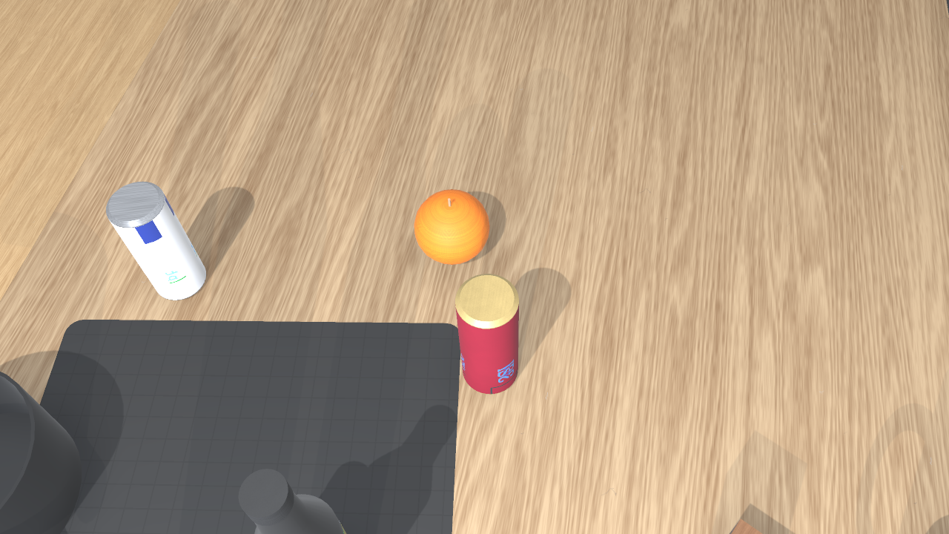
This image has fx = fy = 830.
Query: Please verify whether the lens is less than 110 cm from the can at pixel 156,239. Yes or no?
Result: Yes
Query: I need to know which is nearer the camera, the spot at pixel 916,499 or the spot at pixel 84,209.
Result: spot at pixel 916,499
Query: From the camera, how far is the spot at pixel 265,457 (centimetres)? Just the number.
Result: 76.0
Query: Can you measure the can at pixel 156,239 to the spot at pixel 84,209 (centimetres)? Just the number.
Result: 21.3
